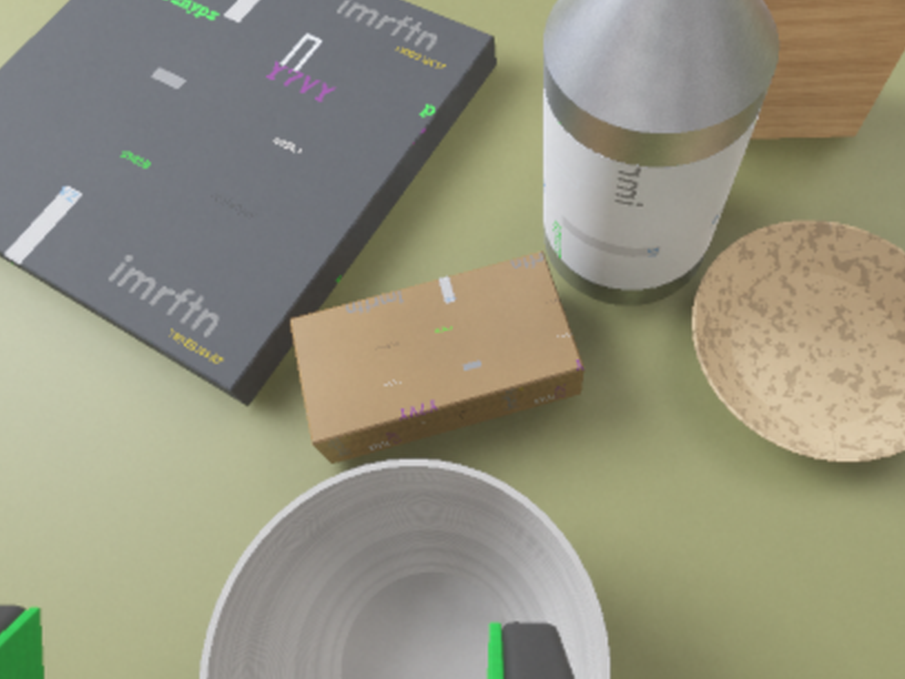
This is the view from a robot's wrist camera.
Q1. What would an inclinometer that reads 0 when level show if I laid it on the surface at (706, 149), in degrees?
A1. about 90°

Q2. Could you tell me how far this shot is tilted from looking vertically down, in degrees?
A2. about 24°

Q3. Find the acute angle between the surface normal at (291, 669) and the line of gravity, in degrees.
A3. about 53°

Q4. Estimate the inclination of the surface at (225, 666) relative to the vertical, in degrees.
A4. about 6°

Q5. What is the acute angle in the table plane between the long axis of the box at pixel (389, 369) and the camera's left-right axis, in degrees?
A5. about 14°

